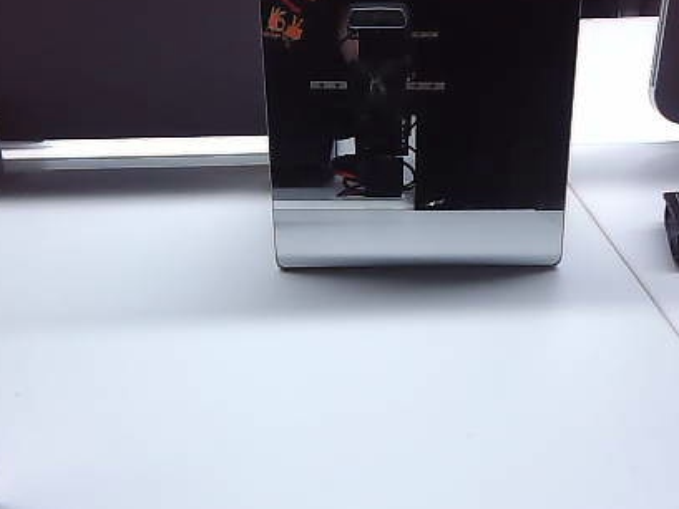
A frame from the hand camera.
- What depth does the camera see the spot at pixel (390,289) at in inches?
- 19.9 inches.
- Of the spot at pixel (495,171) and the spot at pixel (150,19), which lies nearer to the camera?
- The spot at pixel (495,171).
- Who's farther from the camera here, the spot at pixel (346,330) or the spot at pixel (125,42)?
- The spot at pixel (125,42).
